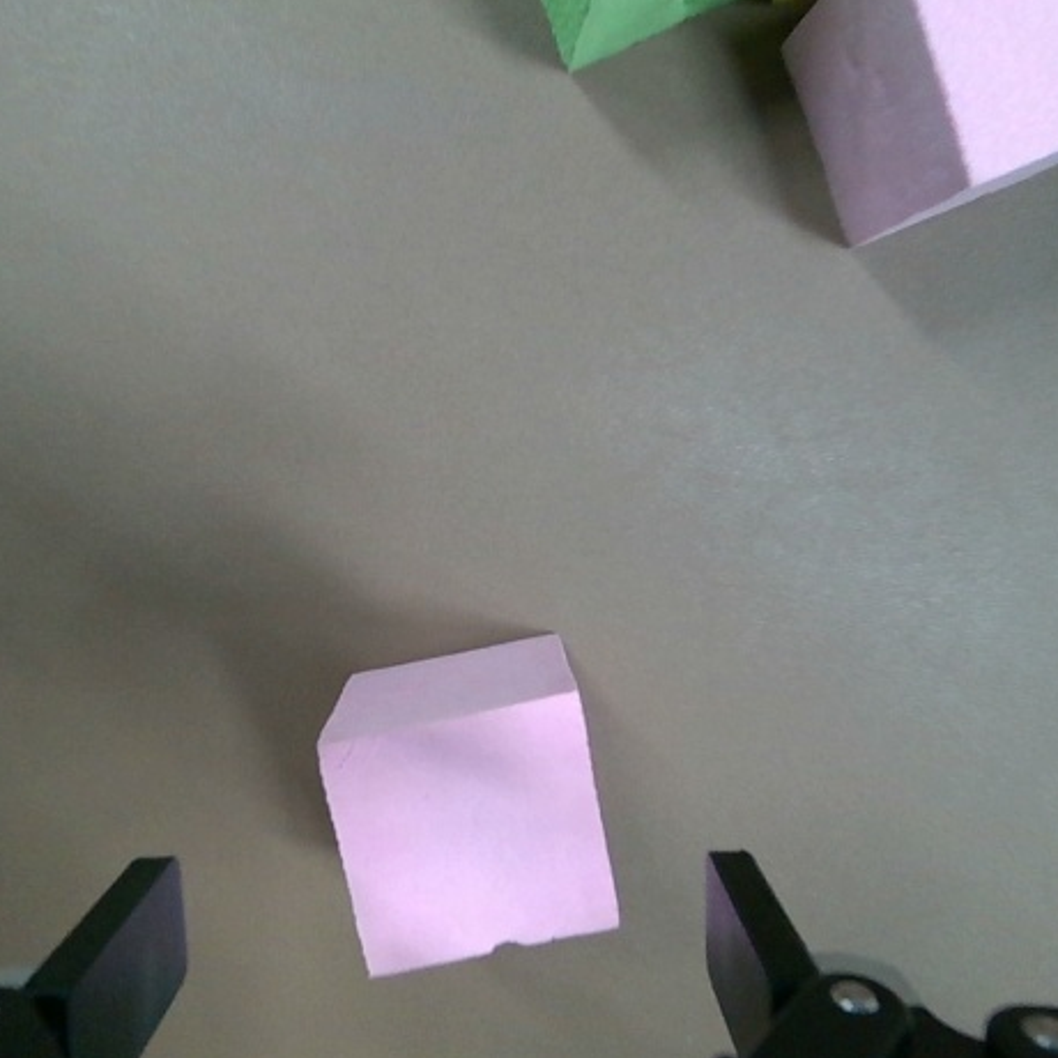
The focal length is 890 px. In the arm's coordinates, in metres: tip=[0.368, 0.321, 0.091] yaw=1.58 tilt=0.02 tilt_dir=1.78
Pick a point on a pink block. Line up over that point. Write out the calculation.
Pink block: pixel (456, 757)
Where the gripper would land: (451, 786)
Error right in the image: about 0.001 m
Error up in the image: about 0.006 m
Image right, in the arm's axes = (cos(yaw), sin(yaw)) = (cos(1.58), sin(1.58)) = (-0.009, 1.000)
Image up, in the arm's axes = (-sin(yaw), cos(yaw)) = (-1.000, -0.009)
Move = error right * image right + error up * image up = 0.001 * (-0.009, 1.000) + 0.006 * (-1.000, -0.009) = (-0.006, 0.001) m
Target = tip + move = (0.368, 0.321) + (-0.006, 0.001) = (0.362, 0.322) m
Length of the move = sqrt((-0.006)^2 + 0.001^2) = 0.006 m
Already lined up (within 0.02 m)? 0.006 < 0.02, so yes
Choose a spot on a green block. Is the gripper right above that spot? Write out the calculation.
Green block: pixel (599, 21)
Where the gripper would land: (451, 786)
Error right in the image: about 0.039 m
Error up in the image: about 0.178 m
Image right, in the arm's axes = (cos(yaw), sin(yaw)) = (cos(1.58), sin(1.58)) = (-0.009, 1.000)
Image up, in the arm's axes = (-sin(yaw), cos(yaw)) = (-1.000, -0.009)
Move = error right * image right + error up * image up = 0.039 * (-0.009, 1.000) + 0.178 * (-1.000, -0.009) = (-0.178, 0.037) m
Target = tip + move = (0.368, 0.321) + (-0.178, 0.037) = (0.190, 0.358) m
Length of the move = sqrt((-0.178)^2 + 0.037^2) = 0.182 m
Lined up (within 0.02 m)? 0.182 >= 0.02, so no
